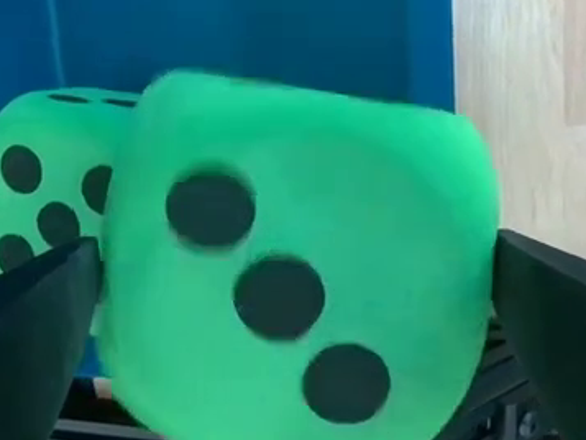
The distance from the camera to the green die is 9.7 cm.
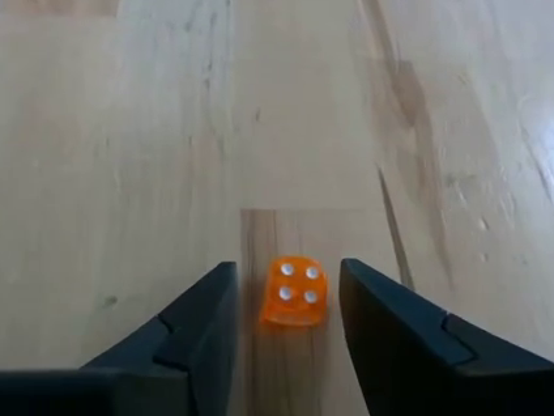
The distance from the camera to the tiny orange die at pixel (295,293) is 10.6 cm.
